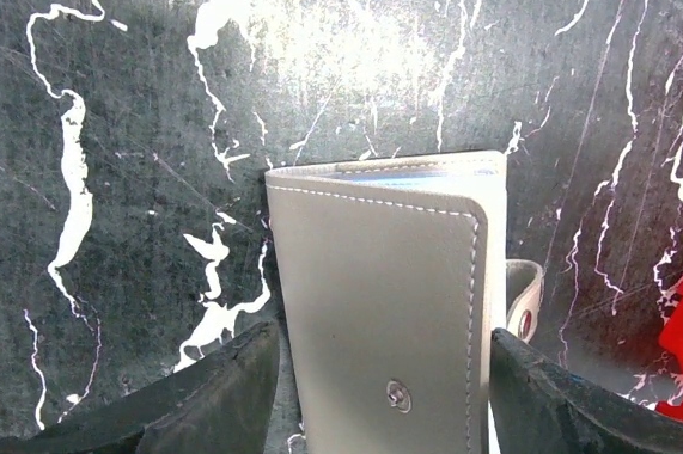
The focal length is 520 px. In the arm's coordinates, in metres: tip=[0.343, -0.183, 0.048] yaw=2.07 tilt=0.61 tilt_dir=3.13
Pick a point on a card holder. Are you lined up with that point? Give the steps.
Card holder: at (395, 269)
Going straight down, the gripper lands at: (379, 338)
Gap right in the image ≈ 0.002 m
Gap up in the image ≈ 0.024 m
Image right, in the arm's axes = (cos(yaw), sin(yaw)) = (cos(2.07), sin(2.07)) = (-0.479, 0.878)
Image up, in the arm's axes = (-sin(yaw), cos(yaw)) = (-0.878, -0.479)
Move = gap right × image right + gap up × image up = 0.002 × (-0.479, 0.878) + 0.024 × (-0.878, -0.479) = (-0.022, -0.010) m
New position = tip + move = (0.343, -0.183) + (-0.022, -0.010) = (0.321, -0.193) m
Distance to move = √((-0.022)² + (-0.010)²) = 0.024 m
Lined up (within 0.02 m)? 0.024 ≥ 0.02, so no
